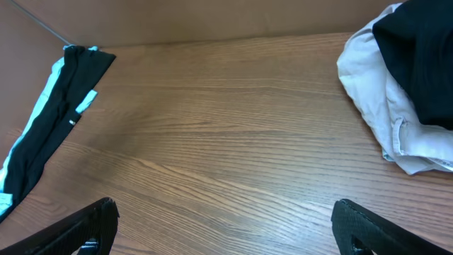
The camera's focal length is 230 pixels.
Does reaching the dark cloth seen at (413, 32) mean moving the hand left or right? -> Right
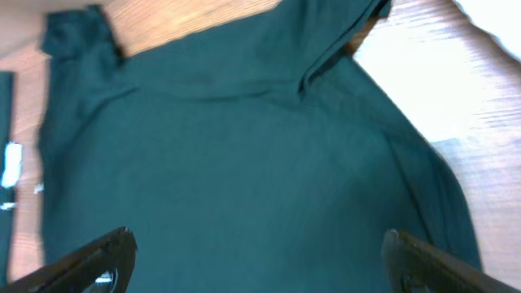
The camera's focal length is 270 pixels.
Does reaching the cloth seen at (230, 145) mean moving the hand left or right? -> Left
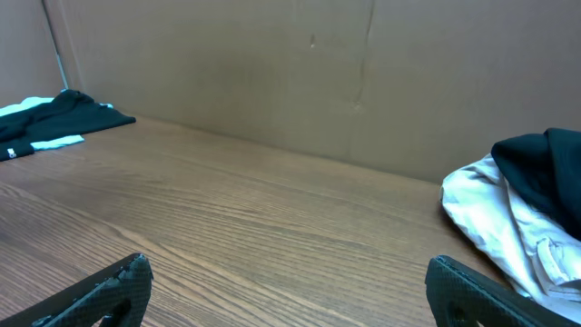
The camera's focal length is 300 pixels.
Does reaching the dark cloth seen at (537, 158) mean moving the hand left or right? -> Right
